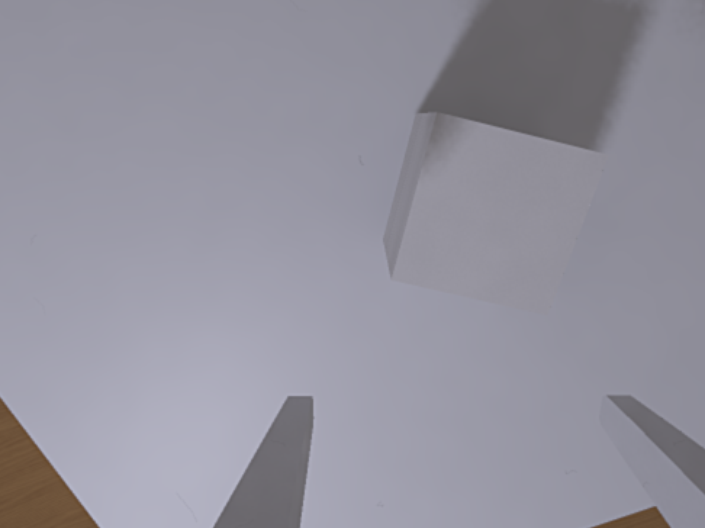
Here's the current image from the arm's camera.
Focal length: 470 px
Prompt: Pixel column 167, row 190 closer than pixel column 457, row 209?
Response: No

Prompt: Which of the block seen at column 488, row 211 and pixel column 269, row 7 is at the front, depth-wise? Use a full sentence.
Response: Of the block seen at column 488, row 211 and pixel column 269, row 7, the camera is closer to the block seen at column 488, row 211.

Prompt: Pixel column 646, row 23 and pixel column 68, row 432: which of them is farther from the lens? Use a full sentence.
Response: When pixel column 646, row 23 and pixel column 68, row 432 are compared by camera distance, the farther is pixel column 68, row 432.

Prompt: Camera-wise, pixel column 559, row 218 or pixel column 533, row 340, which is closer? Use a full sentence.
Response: Looking at pixel column 559, row 218 and pixel column 533, row 340, the camera sits closer to pixel column 559, row 218.

